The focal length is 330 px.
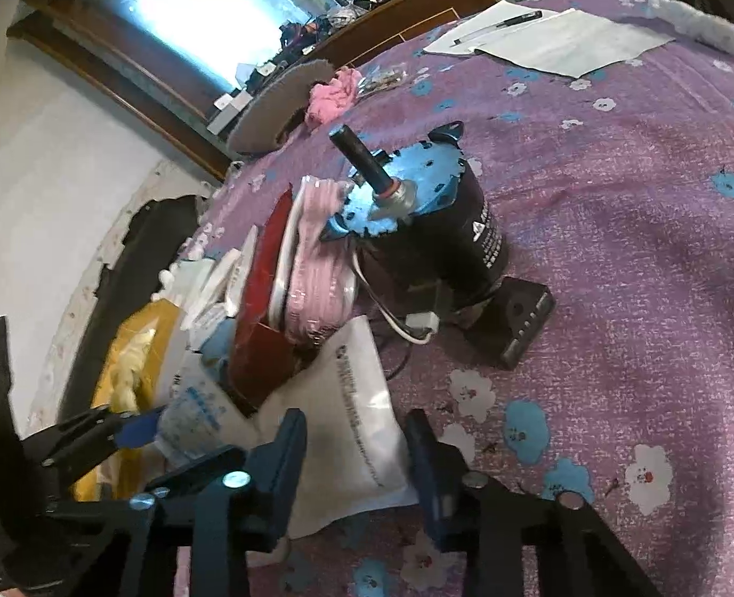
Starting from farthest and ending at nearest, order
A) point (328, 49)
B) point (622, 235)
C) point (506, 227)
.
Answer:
point (328, 49)
point (506, 227)
point (622, 235)

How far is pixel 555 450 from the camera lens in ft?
0.277

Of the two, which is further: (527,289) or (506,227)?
(506,227)

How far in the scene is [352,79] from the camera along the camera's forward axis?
430mm

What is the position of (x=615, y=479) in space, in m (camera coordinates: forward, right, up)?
(0.067, 0.077, -0.052)

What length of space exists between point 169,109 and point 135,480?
173.5cm

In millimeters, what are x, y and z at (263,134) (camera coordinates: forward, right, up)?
(491, -171, 284)

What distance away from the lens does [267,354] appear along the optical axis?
0.146 meters

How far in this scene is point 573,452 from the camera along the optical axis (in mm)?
80

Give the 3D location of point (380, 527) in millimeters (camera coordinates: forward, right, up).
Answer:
(102, 6, -86)

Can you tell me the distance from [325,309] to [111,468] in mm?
266

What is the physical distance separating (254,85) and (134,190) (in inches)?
32.54

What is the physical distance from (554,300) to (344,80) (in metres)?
0.510

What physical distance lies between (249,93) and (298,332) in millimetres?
1354

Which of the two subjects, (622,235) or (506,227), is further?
(506,227)

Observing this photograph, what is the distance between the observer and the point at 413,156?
13.1cm

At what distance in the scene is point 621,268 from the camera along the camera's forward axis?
0.099 metres

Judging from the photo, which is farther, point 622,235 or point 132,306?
point 132,306

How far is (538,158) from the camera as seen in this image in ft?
0.504

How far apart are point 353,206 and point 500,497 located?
0.388ft

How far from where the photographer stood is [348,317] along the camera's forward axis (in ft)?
0.486

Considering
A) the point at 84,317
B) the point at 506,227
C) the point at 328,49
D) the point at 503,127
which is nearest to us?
the point at 506,227

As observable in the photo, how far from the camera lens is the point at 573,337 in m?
0.100
